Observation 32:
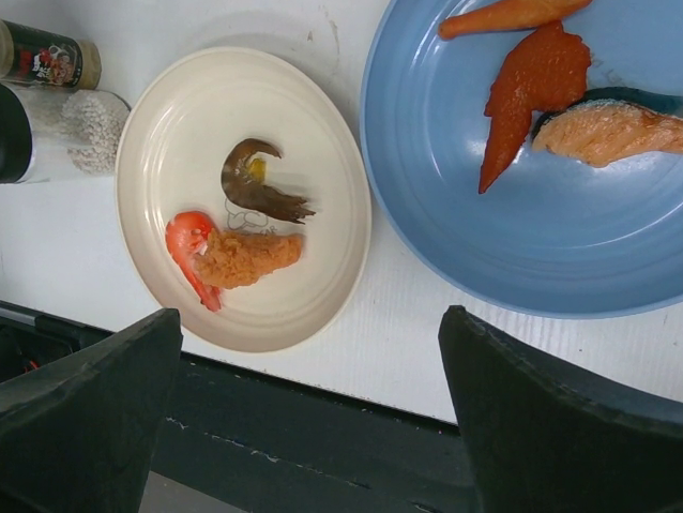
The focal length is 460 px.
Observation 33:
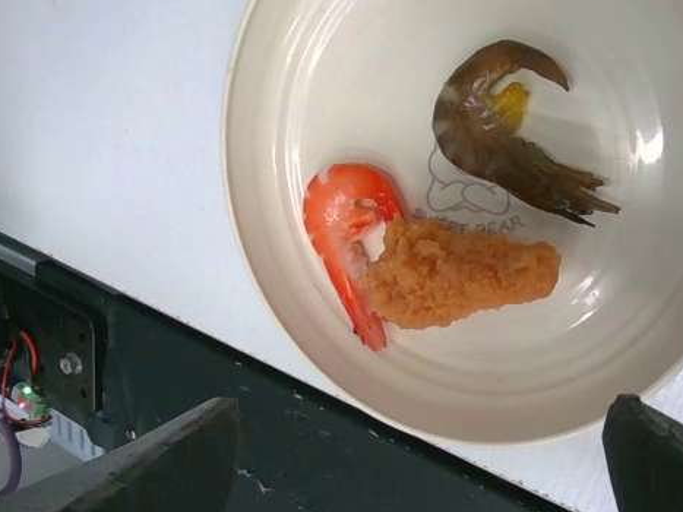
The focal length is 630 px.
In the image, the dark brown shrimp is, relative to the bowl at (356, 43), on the right.
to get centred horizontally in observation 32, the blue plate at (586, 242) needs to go left.
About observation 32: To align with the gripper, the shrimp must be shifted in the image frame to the right.
